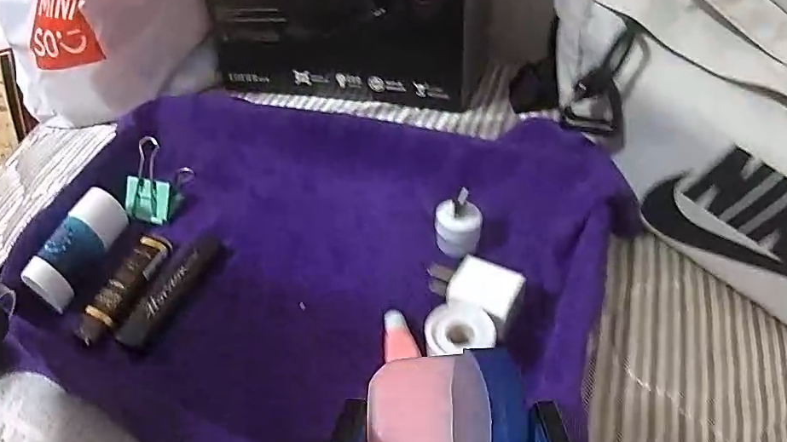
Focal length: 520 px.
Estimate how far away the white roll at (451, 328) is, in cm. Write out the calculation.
Real span ≈ 3.0 cm
Endpoints: (424, 332), (494, 323)
Apparent span = √((494 - 424)² + (332 - 323)²) = 71 px
Depth = focal length × real span / apparent span = 520 × 3.0 / 71 = 22.0 cm
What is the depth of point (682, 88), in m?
0.223
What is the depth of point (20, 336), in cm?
20.9
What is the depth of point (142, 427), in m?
0.191
